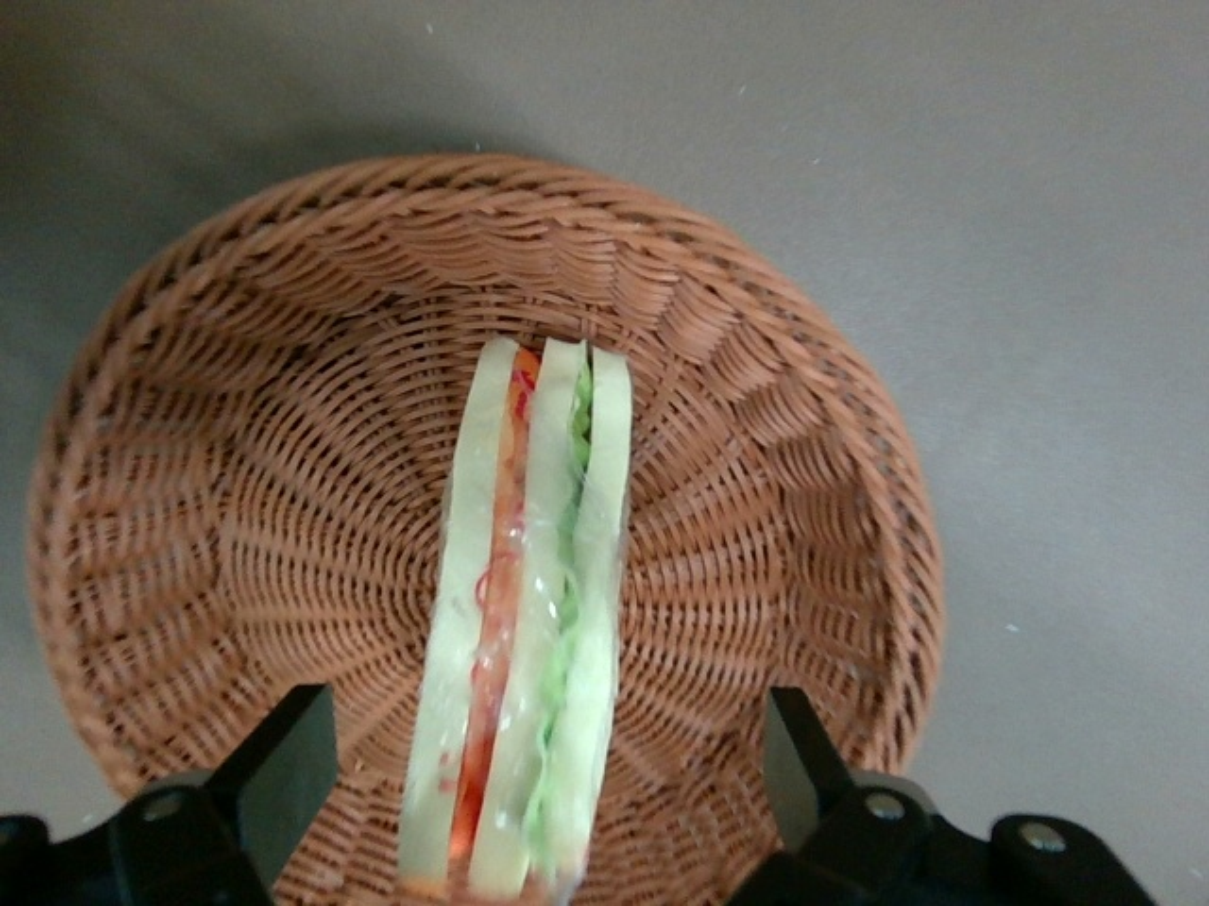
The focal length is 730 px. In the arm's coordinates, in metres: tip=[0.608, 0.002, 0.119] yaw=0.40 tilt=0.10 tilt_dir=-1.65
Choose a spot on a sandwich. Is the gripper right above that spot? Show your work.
Sandwich: at (531, 625)
Going straight down, the gripper lands at: (569, 625)
Error right in the image ~ -0.010 m
Error up in the image ~ 0.001 m
Image right, in the arm's axes = (cos(yaw), sin(yaw)) = (cos(0.40), sin(0.40)) = (0.921, 0.389)
Image up, in the arm's axes = (-sin(yaw), cos(yaw)) = (-0.389, 0.921)
Move = error right * image right + error up * image up = -0.010 * (0.921, 0.389) + 0.001 * (-0.389, 0.921) = (-0.010, -0.003) m
New position = tip + move = (0.608, 0.002) + (-0.010, -0.003) = (0.598, -0.001) m
Distance to move = sqrt((-0.010)**2 + (-0.003)**2) = 0.010 m
Lined up (within 0.02 m)? 0.010 < 0.02, so yes
